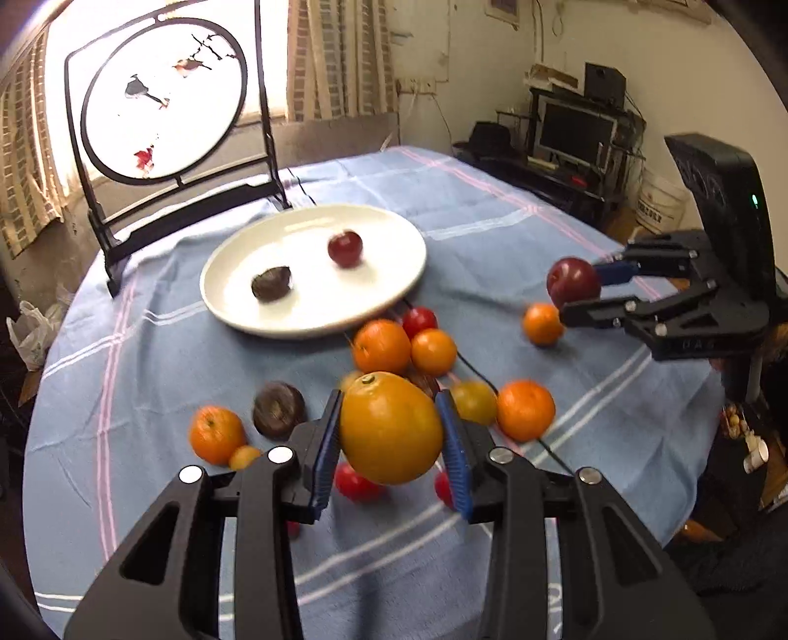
Prompt: closer to camera: the large yellow-orange fruit at pixel (390, 427) or the red plum?
Response: The large yellow-orange fruit.

Prompt: Between the monitor and the dark brown fruit at pixel (271, 283), which is at greater depth?
Response: The monitor.

Prompt: What's the minimum gripper opening that fits around the large yellow-orange fruit at pixel (390, 427)?
Response: Approximately 3.5 cm.

